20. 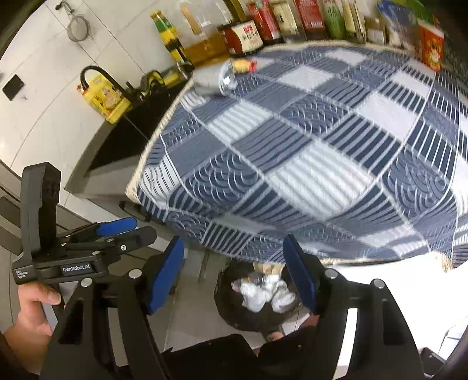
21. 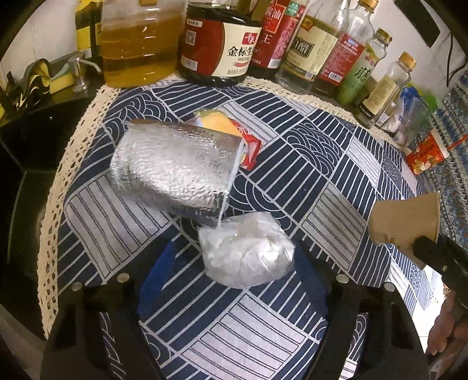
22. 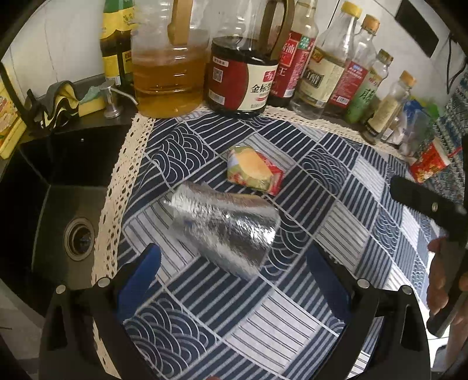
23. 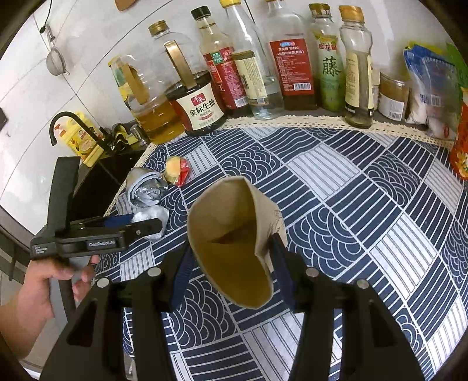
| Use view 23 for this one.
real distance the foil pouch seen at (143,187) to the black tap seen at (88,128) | 22 in |
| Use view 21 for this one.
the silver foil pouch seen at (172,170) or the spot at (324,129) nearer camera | The silver foil pouch seen at (172,170) |
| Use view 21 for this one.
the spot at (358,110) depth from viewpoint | 11 in |
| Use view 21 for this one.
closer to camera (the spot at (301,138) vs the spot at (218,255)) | The spot at (218,255) |
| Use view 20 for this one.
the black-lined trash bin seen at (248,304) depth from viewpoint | 18 in |
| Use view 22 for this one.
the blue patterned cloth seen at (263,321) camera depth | 6 in |
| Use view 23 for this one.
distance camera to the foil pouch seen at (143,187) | 10 in |
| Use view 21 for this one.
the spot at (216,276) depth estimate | 4 in |
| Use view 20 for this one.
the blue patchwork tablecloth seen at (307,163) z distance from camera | 6 in |
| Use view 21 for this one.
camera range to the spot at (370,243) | 7 in |
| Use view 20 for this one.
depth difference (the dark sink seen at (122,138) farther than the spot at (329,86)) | 17 in |
